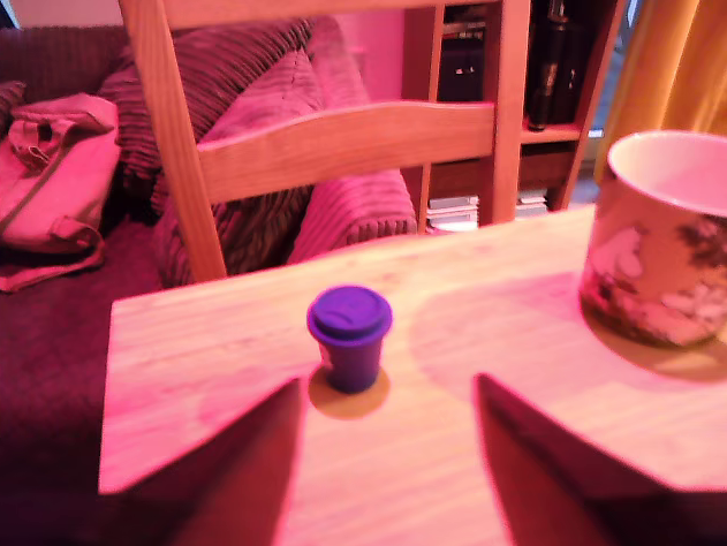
what's the gap in depth from the small purple coffee capsule located at 349,336 to the light wooden table located at 224,341
Give it in mm. No need to be exact. Tell me briefly.
That's about 58 mm.
Calculate the distance from the point located at 669,236 to the light wooden table located at 224,341. Give it in mm. No need to be exact. Tell me briefly.
Just about 210 mm.
What's the camera depth reading for the point located at 669,236? Give it in mm. No need to be exact. Tell me briefly.
It's 218 mm away.
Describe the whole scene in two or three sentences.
A wooden table holds a tiny lidded cup and a larger mug with illustrated characters on it, with the two jaws of a gripper in the foreground. Behind the table are a wooden chair, a corduroy sofa with cushions and a bag on it, a shelving unit and a curtain. The room is lit with a strong pinkish light.
How far off is the pink bag located at 51,181 from whoever took this picture? Give it in mm. No need to be exact. Tell me briefly.
Roughly 858 mm.
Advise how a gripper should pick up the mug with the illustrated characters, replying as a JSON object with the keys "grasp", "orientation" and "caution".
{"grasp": "pinch the wall at the rim, with one finger inside and one outside", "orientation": "keep it upright", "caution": "use gentle force and move slowly, as it may be breakable and may contain liquid"}
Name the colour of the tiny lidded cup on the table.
Bluish purple
